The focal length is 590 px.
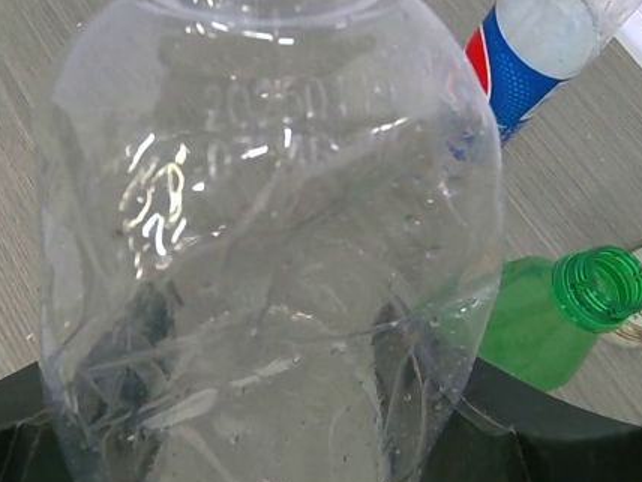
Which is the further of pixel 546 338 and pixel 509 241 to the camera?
pixel 509 241

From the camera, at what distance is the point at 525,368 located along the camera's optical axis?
247 millimetres

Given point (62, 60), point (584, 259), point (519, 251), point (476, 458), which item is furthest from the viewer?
point (519, 251)

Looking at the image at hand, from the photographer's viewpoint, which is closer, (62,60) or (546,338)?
(546,338)

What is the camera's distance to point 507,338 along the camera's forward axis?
247mm

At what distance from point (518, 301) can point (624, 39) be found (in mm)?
418

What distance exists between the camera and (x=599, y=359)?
392mm

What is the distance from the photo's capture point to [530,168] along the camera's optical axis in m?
0.439

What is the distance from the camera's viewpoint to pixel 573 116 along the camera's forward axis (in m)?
0.474

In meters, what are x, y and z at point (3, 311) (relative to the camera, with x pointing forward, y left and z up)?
(0.295, 0.165, -0.037)

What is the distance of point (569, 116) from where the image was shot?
473 millimetres

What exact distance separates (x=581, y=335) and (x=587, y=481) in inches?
7.65

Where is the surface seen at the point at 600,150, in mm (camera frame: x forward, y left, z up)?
(468, -217, 70)

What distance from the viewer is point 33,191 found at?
32.5cm

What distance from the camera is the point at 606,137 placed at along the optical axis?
476mm

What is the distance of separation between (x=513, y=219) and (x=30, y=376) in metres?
0.374

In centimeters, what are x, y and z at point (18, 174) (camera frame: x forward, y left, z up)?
(32.5, 17.3, 3.8)

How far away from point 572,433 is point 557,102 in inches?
18.06

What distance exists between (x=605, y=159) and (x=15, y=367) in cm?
43.3

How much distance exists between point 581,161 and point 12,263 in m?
0.400

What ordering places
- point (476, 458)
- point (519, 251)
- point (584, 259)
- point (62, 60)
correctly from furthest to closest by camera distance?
1. point (519, 251)
2. point (62, 60)
3. point (584, 259)
4. point (476, 458)

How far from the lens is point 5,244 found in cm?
30.8
